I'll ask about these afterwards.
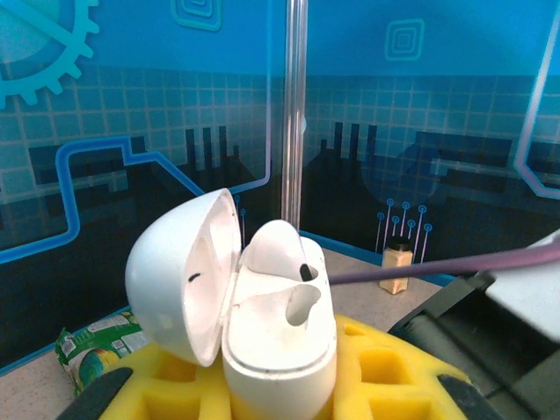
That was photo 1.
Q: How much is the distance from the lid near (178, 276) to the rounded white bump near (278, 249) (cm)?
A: 2.9cm
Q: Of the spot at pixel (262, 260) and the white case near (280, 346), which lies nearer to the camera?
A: the white case near (280, 346)
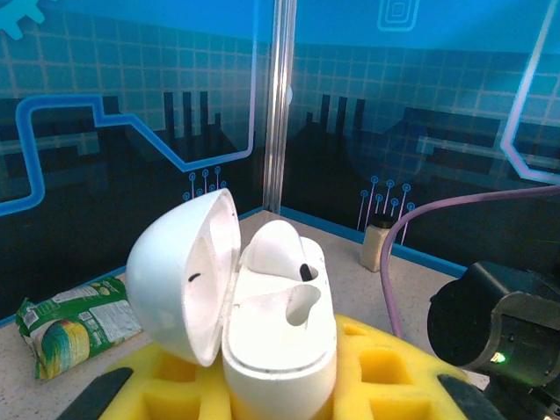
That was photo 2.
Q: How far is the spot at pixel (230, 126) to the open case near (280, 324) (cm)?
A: 75.1cm
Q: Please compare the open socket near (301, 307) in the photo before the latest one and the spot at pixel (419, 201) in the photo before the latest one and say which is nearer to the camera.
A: the open socket near (301, 307) in the photo before the latest one
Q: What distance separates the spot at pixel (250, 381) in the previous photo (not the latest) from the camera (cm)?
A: 5.2cm
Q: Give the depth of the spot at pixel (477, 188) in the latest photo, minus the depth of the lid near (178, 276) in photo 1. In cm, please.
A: 60.9cm
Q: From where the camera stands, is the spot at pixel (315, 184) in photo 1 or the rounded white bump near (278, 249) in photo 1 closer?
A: the rounded white bump near (278, 249) in photo 1
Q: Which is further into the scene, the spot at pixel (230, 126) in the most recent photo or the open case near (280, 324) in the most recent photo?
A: the spot at pixel (230, 126) in the most recent photo
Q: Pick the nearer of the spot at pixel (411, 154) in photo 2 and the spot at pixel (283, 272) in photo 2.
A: the spot at pixel (283, 272) in photo 2
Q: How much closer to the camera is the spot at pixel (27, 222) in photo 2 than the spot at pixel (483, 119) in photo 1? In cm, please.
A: 15.2cm
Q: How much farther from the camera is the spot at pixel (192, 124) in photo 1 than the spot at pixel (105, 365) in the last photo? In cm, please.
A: 25.1cm
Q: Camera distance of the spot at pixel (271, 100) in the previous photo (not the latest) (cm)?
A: 82.8cm
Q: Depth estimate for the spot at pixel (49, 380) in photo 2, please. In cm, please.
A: 38.9cm
